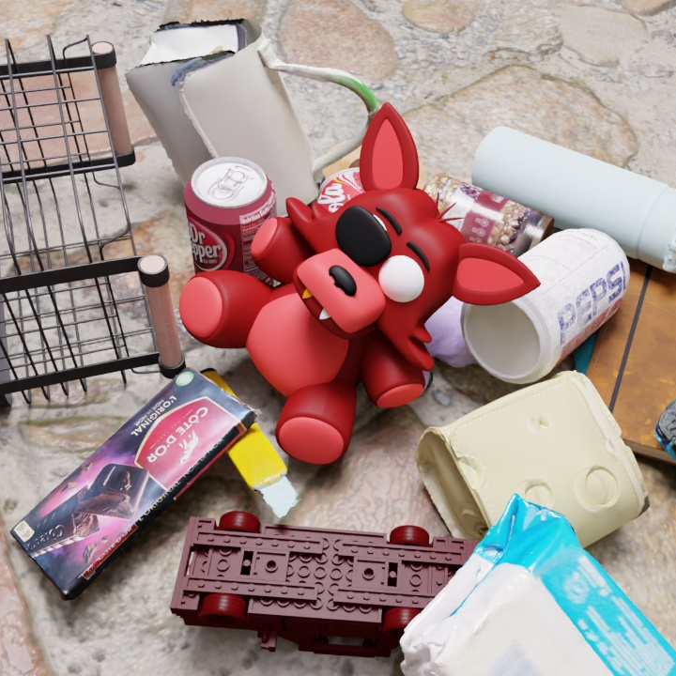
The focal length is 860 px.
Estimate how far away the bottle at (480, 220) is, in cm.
71.9
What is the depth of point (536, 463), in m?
0.522
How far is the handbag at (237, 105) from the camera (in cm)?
66.5
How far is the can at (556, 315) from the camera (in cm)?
63.7
